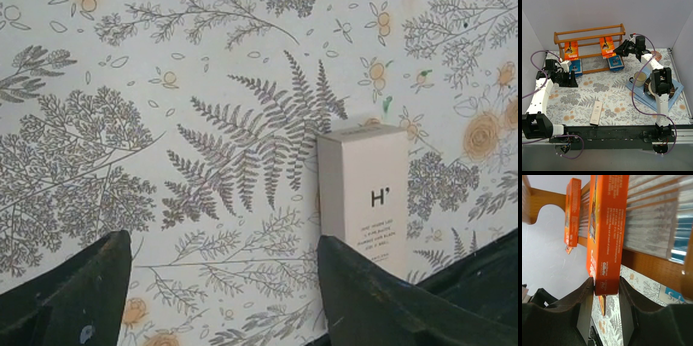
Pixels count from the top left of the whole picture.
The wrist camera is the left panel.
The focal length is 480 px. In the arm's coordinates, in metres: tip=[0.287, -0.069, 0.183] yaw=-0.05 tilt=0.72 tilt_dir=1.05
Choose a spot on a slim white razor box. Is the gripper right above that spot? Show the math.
Slim white razor box: at (363, 196)
Going straight down, the gripper lands at: (127, 154)
Gap right in the image ≈ 0.157 m
Gap up in the image ≈ -0.034 m
Image right, in the arm's axes = (cos(yaw), sin(yaw)) = (cos(-0.05), sin(-0.05)) = (0.999, -0.050)
Image up, in the arm's axes = (-sin(yaw), cos(yaw)) = (0.050, 0.999)
Move = gap right × image right + gap up × image up = 0.157 × (0.999, -0.050) + (-0.034) × (0.050, 0.999) = (0.155, -0.042) m
New position = tip + move = (0.287, -0.069) + (0.155, -0.042) = (0.442, -0.111) m
Distance to move = √(0.155² + (-0.042)²) = 0.161 m
Lined up (within 0.02 m)? 0.161 ≥ 0.02, so no
